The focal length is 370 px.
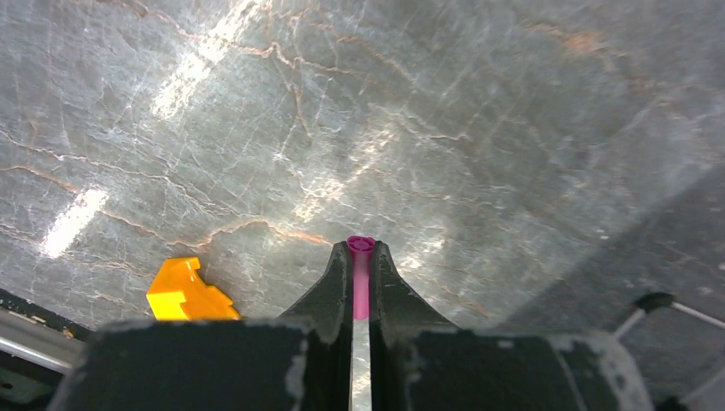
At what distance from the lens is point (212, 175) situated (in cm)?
19.9

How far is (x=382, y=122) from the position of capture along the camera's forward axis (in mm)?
195

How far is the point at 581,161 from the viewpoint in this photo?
0.22 m

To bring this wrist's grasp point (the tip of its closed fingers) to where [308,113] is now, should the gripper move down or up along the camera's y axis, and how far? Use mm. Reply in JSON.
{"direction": "up", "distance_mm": 66}

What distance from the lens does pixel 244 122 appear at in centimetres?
18.7

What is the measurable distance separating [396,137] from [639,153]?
0.496ft

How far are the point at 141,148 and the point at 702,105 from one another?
1.015ft

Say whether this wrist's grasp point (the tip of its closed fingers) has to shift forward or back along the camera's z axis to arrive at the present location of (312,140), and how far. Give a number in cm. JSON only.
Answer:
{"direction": "forward", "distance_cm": 4.6}

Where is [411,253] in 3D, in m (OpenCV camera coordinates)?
(0.028, 0.030, 0.241)

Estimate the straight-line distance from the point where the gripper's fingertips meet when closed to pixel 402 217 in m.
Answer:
0.08

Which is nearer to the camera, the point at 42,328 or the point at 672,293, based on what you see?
the point at 42,328

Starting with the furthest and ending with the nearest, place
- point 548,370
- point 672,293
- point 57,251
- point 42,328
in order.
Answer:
1. point 672,293
2. point 42,328
3. point 57,251
4. point 548,370

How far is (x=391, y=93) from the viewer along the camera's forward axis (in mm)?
188

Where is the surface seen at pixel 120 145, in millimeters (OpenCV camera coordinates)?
(-125, -31, 186)

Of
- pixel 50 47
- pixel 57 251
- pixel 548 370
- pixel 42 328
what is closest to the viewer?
pixel 548 370

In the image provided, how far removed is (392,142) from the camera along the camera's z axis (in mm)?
201

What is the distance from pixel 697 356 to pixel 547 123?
303mm

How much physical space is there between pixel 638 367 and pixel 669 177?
8.02 inches

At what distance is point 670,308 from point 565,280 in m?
0.11

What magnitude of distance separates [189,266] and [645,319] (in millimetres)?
350

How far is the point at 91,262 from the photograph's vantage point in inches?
8.56

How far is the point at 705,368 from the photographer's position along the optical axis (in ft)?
1.14

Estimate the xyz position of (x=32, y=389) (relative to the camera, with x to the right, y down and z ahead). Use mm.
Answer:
(-229, 124, 251)

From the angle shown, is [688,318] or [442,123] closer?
[442,123]

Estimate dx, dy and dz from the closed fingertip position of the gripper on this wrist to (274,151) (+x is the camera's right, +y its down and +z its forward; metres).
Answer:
(-0.048, -0.048, 0.047)

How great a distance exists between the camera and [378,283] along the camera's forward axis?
106 millimetres

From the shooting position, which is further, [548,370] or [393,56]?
[393,56]
